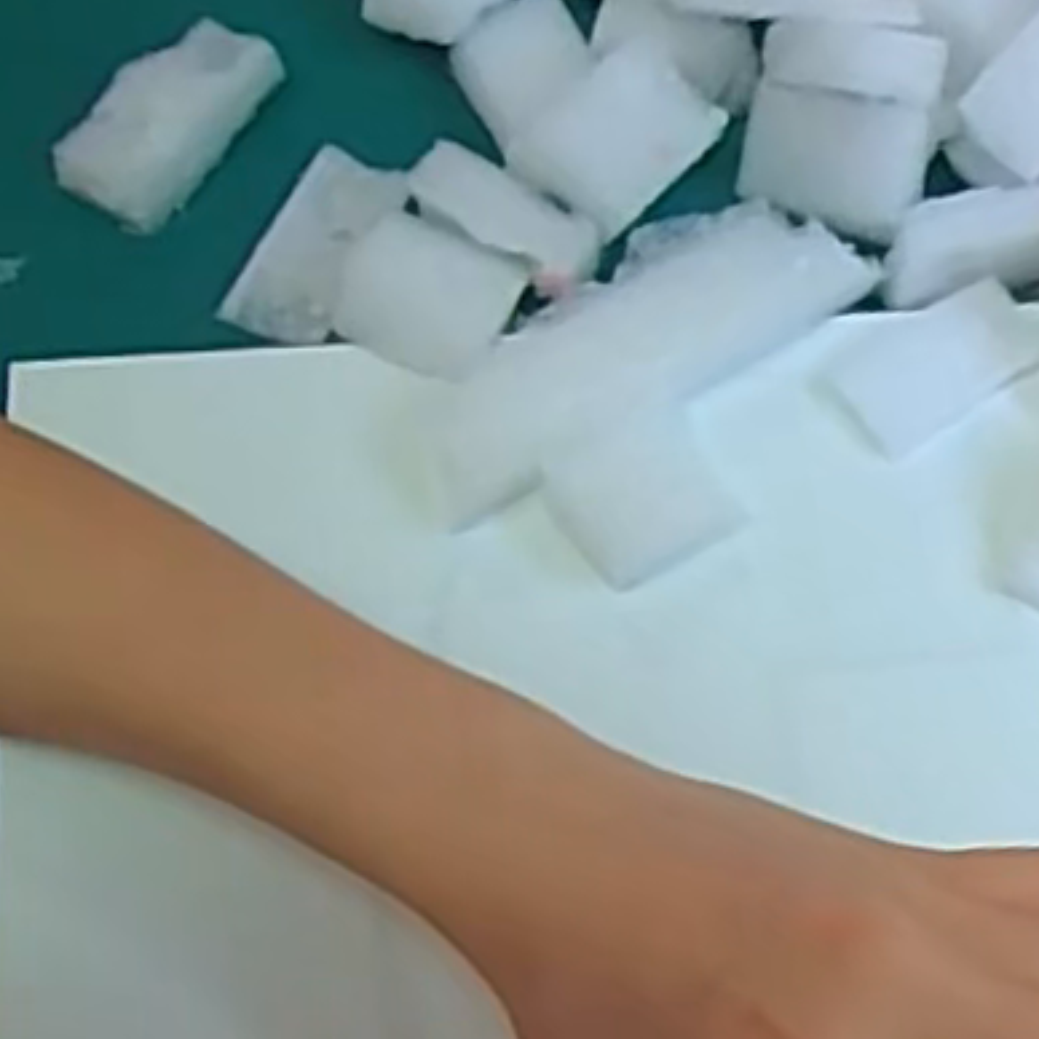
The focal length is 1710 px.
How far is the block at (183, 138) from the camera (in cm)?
44.3
